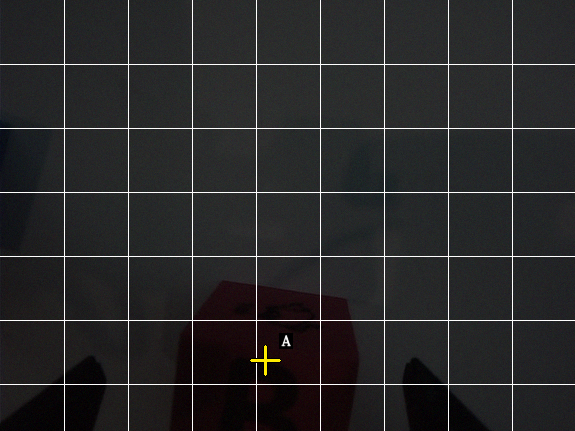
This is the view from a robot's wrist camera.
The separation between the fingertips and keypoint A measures 1.1 cm.
